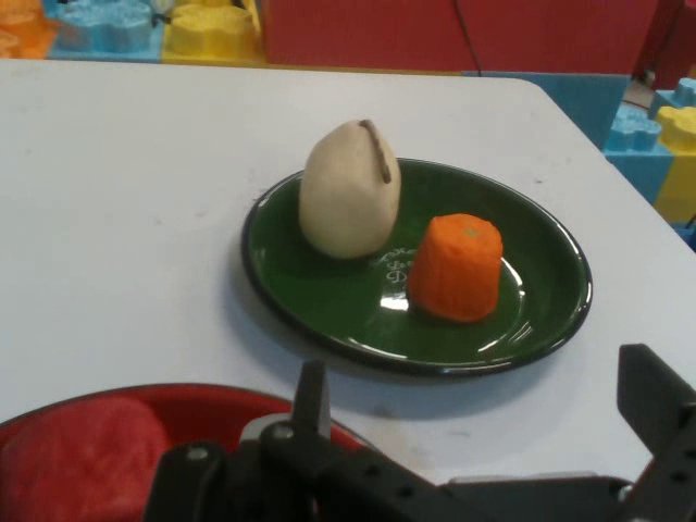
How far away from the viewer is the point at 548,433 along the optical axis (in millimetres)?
355

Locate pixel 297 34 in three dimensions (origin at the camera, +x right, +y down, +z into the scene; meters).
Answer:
(-0.073, -0.319, 0.933)

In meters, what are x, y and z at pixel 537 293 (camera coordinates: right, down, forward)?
(0.124, 0.022, 0.435)

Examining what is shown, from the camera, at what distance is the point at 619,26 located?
1032 millimetres

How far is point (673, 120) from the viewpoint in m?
1.257

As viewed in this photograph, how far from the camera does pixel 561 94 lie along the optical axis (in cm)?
108.1

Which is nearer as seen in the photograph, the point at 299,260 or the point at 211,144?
the point at 299,260

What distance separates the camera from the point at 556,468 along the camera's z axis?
338 millimetres

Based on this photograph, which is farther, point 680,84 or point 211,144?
point 680,84

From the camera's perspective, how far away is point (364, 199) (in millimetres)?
407

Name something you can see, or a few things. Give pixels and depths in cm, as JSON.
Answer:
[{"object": "green plate", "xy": [543, 273], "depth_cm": 44.5}]

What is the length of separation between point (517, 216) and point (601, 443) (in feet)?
0.586

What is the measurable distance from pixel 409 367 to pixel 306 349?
0.068 meters

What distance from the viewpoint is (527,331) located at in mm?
405

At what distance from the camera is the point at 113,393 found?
0.949ft

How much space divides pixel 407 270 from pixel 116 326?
190 mm

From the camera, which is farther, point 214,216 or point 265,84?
point 265,84

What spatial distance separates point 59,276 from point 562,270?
31.9 centimetres
